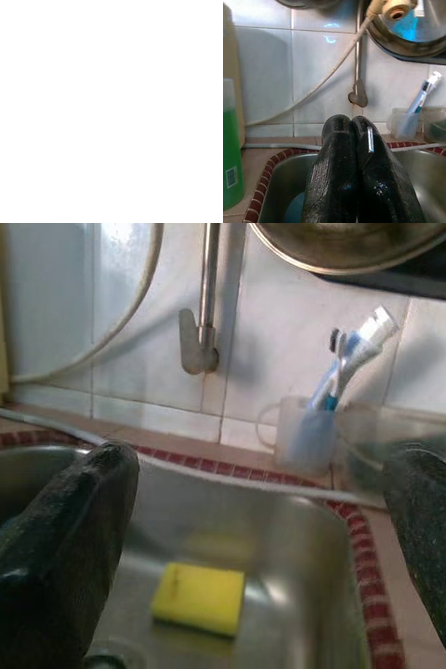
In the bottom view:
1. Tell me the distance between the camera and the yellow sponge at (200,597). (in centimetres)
41.2 centimetres.
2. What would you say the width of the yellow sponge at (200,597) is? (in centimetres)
9.7 centimetres.
